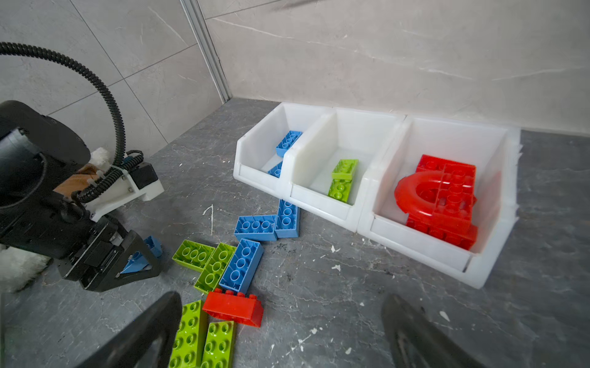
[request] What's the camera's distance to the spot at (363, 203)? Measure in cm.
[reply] Around 25.0 centimetres
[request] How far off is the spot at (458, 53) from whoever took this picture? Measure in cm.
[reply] Around 35.9 centimetres
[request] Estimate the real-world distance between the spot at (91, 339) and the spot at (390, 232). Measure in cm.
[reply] Around 41.1 centimetres
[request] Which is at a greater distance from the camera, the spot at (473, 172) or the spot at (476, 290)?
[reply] The spot at (473, 172)
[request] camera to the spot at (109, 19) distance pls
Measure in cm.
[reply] Around 53.0 centimetres
